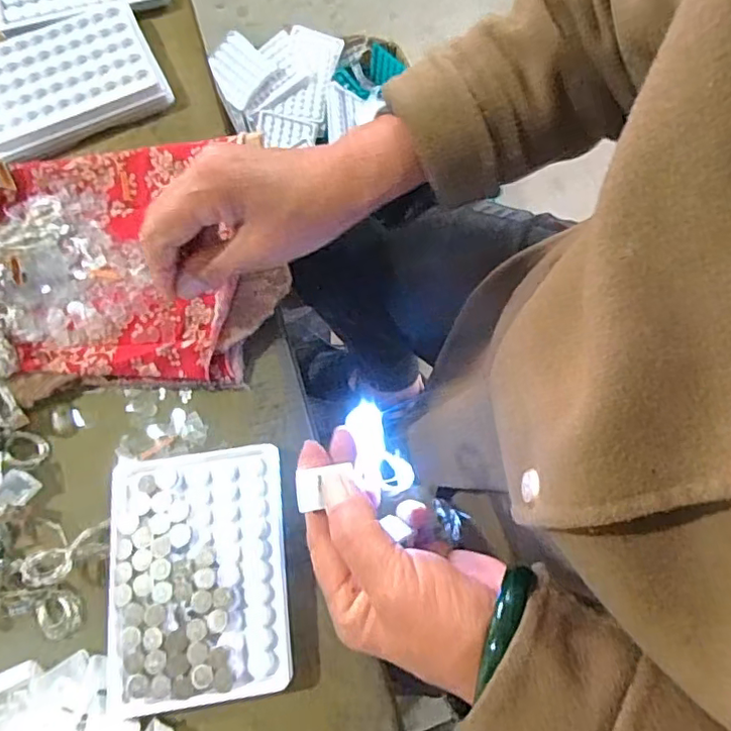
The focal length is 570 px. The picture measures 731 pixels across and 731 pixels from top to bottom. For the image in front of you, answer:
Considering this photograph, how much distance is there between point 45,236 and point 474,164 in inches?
11.10

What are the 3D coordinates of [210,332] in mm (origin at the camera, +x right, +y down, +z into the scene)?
(-94, -23, 377)

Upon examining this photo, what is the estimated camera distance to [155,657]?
33.1cm

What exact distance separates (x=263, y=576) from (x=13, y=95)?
1.234ft

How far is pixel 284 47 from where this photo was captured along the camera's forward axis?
90.5 centimetres

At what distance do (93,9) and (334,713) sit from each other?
0.511 m

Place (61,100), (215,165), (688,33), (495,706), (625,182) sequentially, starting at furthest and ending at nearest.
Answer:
(61,100), (215,165), (495,706), (625,182), (688,33)

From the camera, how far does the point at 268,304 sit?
15.07 inches

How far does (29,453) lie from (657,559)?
0.361m

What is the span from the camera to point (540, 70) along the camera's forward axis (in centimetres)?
29.6

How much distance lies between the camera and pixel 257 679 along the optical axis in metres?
0.328

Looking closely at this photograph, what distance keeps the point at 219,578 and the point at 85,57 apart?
0.377 metres

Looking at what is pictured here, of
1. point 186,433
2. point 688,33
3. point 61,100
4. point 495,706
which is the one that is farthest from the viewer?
point 61,100

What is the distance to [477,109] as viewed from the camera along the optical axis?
29.7 cm

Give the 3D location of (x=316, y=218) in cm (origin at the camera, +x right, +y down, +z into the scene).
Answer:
(-2.4, -8.3, 31.5)

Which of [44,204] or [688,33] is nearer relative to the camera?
[688,33]

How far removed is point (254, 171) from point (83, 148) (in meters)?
0.210

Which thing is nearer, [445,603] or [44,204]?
[445,603]

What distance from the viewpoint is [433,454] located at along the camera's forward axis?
1.338 feet

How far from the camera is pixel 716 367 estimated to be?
18.4 cm

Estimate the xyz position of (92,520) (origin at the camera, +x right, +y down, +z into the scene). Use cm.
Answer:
(-15.7, 8.9, 36.9)

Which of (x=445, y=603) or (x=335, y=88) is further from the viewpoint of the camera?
(x=335, y=88)

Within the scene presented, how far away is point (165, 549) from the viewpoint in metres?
0.346
